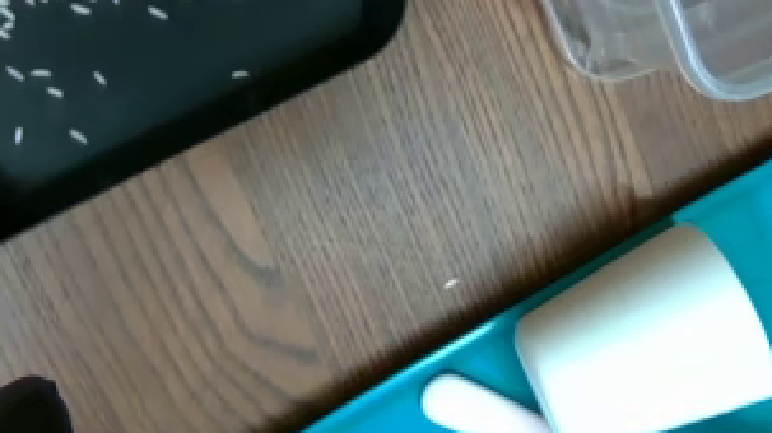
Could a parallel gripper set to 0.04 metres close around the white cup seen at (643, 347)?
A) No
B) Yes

A

